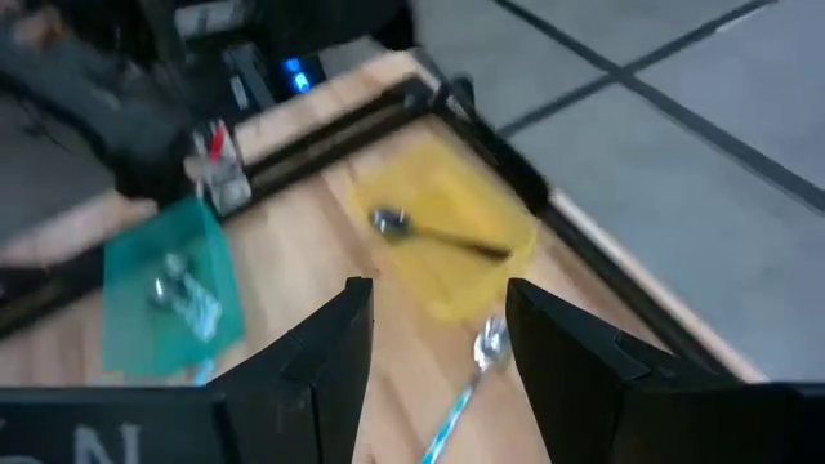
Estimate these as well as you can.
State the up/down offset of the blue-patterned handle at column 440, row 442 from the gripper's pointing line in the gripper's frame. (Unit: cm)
down by 24.7

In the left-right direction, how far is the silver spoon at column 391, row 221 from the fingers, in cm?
left by 3.3

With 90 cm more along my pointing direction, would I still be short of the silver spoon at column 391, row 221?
No.

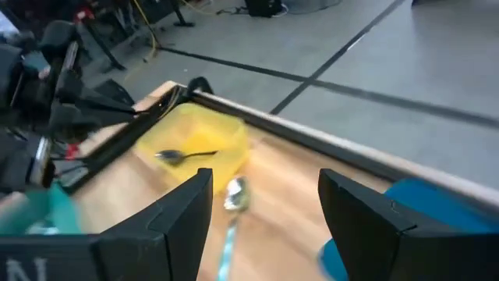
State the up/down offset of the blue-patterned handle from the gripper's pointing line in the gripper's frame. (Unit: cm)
down by 20.2

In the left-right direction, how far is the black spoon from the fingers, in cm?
left by 15.0

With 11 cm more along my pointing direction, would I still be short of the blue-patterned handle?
Yes.

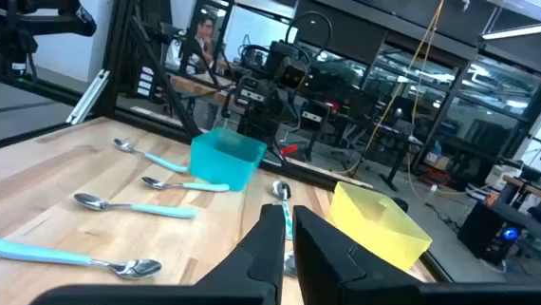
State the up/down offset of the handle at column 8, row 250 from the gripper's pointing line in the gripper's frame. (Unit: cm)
down by 11.2

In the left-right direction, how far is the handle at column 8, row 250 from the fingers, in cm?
left by 24.5

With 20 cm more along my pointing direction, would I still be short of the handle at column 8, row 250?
No.

